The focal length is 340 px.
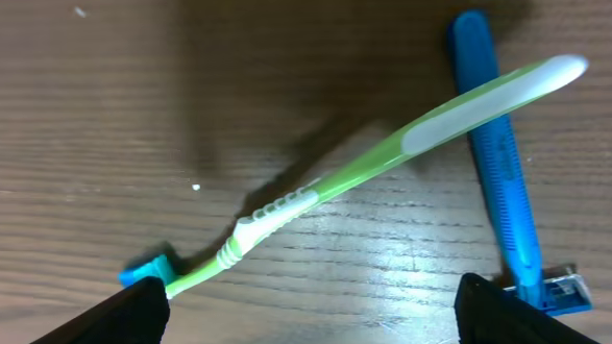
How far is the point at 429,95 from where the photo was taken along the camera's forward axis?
11.6 centimetres

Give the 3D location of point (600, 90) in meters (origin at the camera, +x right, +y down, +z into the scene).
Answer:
(0.095, -0.027, 0.109)

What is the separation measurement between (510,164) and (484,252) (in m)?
0.04

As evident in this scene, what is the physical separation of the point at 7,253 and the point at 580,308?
0.25m

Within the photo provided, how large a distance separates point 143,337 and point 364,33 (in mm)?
109

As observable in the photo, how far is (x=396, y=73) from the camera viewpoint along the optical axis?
115 mm

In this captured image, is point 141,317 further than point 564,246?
No

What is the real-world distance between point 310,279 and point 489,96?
98 millimetres

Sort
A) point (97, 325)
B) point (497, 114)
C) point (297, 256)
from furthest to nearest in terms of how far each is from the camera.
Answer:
point (297, 256)
point (497, 114)
point (97, 325)

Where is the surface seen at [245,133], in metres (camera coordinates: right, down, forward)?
(-0.023, -0.014, 0.128)

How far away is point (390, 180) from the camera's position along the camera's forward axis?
12.7cm

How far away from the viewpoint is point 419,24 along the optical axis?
109mm

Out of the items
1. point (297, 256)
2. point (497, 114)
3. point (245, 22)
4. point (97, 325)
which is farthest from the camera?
point (297, 256)

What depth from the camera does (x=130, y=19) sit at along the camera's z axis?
11.9 cm

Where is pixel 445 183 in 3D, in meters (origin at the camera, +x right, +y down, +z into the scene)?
(0.051, 0.004, 0.125)

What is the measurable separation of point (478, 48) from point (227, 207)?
105mm

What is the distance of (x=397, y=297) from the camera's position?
14.3 cm

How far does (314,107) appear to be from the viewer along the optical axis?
12.2 centimetres

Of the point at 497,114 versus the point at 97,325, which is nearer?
the point at 97,325

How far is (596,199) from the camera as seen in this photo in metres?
0.12

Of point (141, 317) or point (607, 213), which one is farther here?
point (607, 213)

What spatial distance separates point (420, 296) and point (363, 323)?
0.03m

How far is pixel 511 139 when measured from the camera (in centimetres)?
10.7
